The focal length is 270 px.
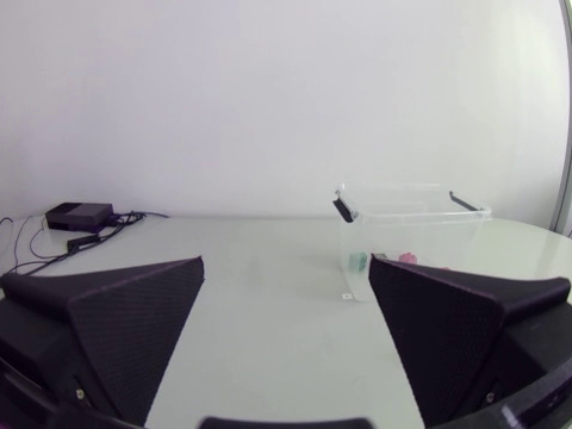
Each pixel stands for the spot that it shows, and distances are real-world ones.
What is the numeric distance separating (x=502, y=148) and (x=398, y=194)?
0.668m

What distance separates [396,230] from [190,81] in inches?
26.32

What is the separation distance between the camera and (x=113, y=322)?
52 mm

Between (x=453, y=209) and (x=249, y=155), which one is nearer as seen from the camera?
(x=453, y=209)

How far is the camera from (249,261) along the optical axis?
1.948 feet

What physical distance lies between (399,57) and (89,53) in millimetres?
1013

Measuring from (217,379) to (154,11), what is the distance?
93.2 centimetres

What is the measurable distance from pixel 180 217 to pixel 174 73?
1.466 feet

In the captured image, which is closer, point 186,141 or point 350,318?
point 350,318

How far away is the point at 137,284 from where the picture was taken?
0.204 ft

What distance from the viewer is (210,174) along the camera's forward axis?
0.784m

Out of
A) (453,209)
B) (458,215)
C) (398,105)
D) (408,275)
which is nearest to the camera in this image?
(408,275)

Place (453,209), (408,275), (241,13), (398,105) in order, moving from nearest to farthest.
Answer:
(408,275) → (453,209) → (241,13) → (398,105)

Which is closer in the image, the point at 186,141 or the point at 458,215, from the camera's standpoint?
the point at 458,215

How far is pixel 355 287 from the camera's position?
47.4cm

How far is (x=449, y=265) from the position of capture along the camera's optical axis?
1.509ft

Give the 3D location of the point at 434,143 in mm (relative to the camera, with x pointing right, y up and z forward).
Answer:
(490, 226, 772)

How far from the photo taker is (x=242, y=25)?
2.041 ft

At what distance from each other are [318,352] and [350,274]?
0.173m

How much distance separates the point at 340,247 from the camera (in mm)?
664

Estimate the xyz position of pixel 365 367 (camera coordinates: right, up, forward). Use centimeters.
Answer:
(11.0, -21.7, 32.5)

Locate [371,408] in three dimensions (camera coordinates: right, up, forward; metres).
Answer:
(0.104, -0.242, 0.260)

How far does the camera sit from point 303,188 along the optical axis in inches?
32.00
